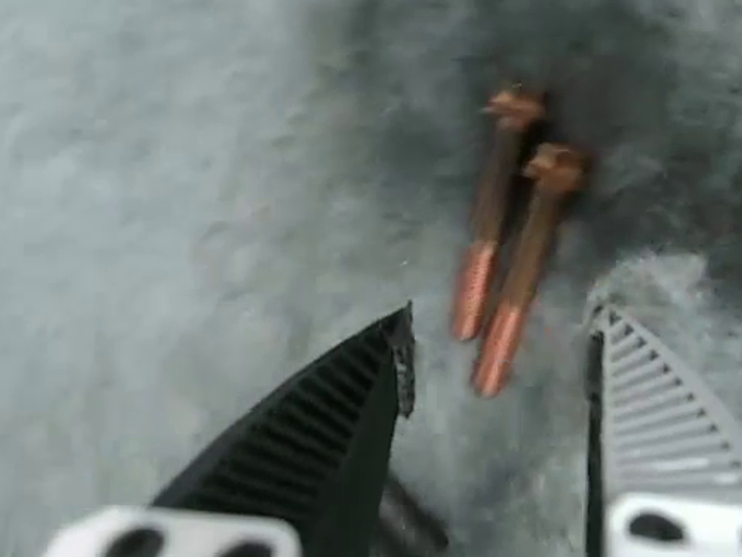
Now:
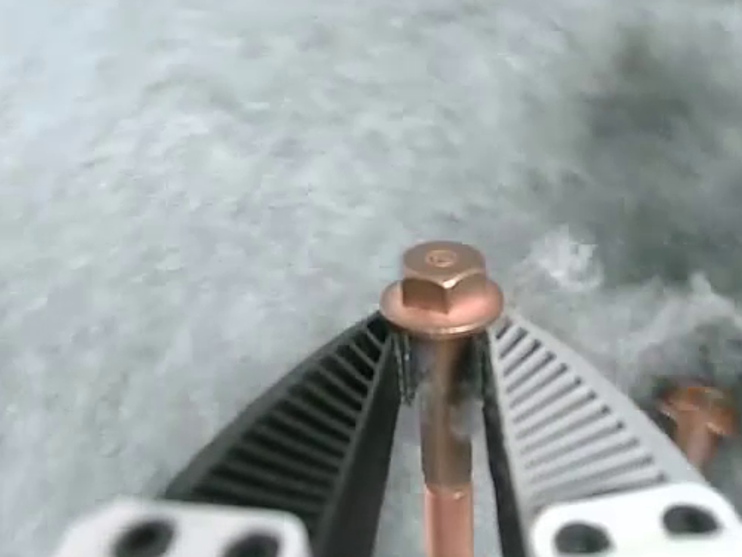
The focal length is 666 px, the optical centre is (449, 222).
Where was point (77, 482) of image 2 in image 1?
[137, 461]
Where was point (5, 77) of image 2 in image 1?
out of view
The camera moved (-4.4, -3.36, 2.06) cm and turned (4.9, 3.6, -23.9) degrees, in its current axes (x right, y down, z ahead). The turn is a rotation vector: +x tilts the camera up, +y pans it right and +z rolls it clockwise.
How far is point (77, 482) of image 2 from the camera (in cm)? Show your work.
In image 1: (137, 461)
Lens distortion: small
Without the rotation = (137, 461) rotated by (-4.9, -3.6, 23.9) degrees = (-12, 368)
Disparity in y = 368 - 482 = -114 px
Pixels from centre = 368 - 222 = 146 px
Depth = (focal length * move down - pixels from centre * move ahead) / disparity = (666 * (-3.36) - 146 * 2.06) / (-114) = (-2237.76 - 300.76) / (-114) = -2538.52 / (-114) = 22.3 cm
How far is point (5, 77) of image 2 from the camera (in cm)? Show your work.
In image 1: out of view, so can't triangulate
Depth ~ 27.2 cm
